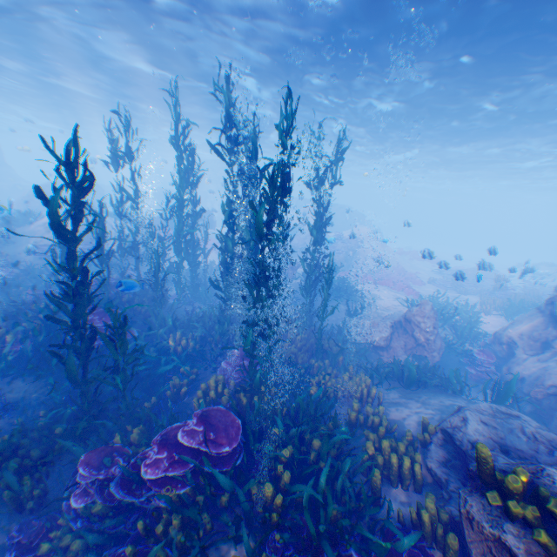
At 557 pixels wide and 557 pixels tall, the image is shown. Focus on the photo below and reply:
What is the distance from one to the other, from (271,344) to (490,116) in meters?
22.6

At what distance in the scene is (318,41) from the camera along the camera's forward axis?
494 inches

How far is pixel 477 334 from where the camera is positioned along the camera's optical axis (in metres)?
14.1

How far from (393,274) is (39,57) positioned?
98.9 feet

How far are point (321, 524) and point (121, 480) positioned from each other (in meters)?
3.36

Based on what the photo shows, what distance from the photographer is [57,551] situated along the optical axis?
470 cm

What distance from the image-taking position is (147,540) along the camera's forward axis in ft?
13.7

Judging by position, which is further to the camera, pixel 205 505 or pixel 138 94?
pixel 138 94

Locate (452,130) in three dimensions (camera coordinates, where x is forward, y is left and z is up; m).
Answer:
(22.56, -14.14, 11.95)

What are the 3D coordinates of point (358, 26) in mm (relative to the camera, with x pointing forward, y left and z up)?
(11266, -3221, 10192)

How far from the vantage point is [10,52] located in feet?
56.4

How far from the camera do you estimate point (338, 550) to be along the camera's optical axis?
168 inches

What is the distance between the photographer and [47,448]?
6.11 metres

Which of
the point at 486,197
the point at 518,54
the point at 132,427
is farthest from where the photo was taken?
the point at 486,197

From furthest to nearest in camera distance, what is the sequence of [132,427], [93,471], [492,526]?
1. [132,427]
2. [93,471]
3. [492,526]

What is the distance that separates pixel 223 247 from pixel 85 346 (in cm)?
491

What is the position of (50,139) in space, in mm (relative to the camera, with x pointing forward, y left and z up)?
(52656, 43195, 26246)

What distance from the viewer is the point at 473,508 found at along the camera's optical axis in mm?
3537

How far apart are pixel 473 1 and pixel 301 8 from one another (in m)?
5.90

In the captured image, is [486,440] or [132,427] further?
[132,427]

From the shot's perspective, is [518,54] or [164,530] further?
[518,54]

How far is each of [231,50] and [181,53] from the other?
9.76 ft

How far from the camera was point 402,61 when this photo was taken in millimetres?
13406
